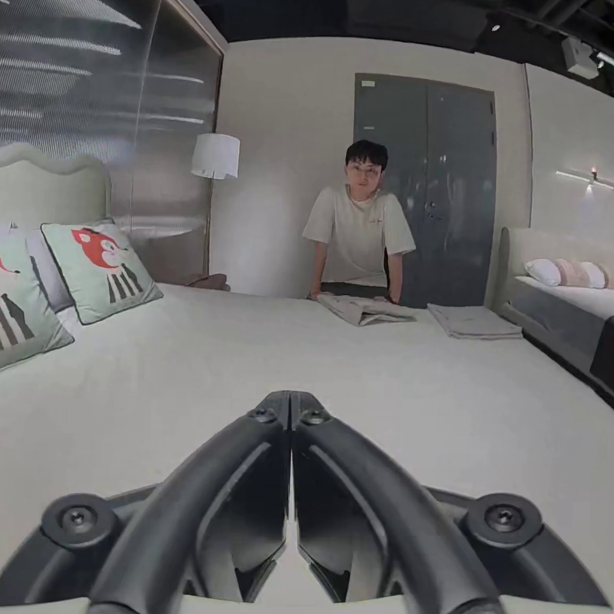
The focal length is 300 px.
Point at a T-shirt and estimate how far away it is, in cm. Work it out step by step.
Pixel: (357, 232)
Edge pixels: (303, 230), (413, 241)
Span in pixels = √((413 − 303)² + (241 − 230)²) = 111 px
Physical span ≈ 53.0 cm
Depth = focal length × physical span / span in pixels = 300 × 53.0 / 111 = 143.2 cm
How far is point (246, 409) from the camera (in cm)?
51.8
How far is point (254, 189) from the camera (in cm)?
279.2
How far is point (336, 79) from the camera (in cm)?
256.9
